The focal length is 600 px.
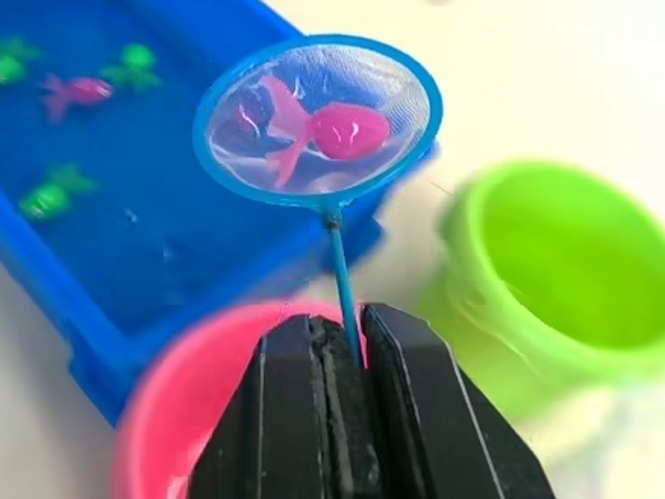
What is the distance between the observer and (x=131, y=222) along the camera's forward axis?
0.299 m

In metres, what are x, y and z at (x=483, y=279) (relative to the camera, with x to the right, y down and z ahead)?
(0.057, 0.012, 0.224)

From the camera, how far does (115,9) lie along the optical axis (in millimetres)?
387

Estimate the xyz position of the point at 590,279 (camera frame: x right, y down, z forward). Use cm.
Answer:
(12.3, 1.5, 28.6)

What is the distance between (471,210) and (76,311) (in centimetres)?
15.7

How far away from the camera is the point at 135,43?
0.371m

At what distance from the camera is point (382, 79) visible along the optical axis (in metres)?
0.182

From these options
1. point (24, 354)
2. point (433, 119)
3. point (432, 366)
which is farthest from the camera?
point (24, 354)

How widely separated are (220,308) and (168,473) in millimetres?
63

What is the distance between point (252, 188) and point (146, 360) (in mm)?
81

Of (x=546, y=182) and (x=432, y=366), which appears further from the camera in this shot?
(x=546, y=182)

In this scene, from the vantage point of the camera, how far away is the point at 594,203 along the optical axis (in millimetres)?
275

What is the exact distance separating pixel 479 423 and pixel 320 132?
0.410 ft

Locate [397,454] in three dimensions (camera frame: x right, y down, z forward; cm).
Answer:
(0.7, 2.2, 6.4)

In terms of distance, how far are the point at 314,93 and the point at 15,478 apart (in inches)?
7.29

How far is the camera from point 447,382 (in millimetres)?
68

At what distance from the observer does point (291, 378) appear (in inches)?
2.72

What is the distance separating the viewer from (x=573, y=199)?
0.907 feet

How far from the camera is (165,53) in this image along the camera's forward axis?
0.370 m

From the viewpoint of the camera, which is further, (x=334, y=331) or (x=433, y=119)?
(x=433, y=119)

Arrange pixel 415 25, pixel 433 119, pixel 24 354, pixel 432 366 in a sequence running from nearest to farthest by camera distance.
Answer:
pixel 432 366 < pixel 433 119 < pixel 24 354 < pixel 415 25

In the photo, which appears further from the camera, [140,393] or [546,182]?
[546,182]

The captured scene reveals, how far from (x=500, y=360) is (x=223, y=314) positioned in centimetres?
11.0
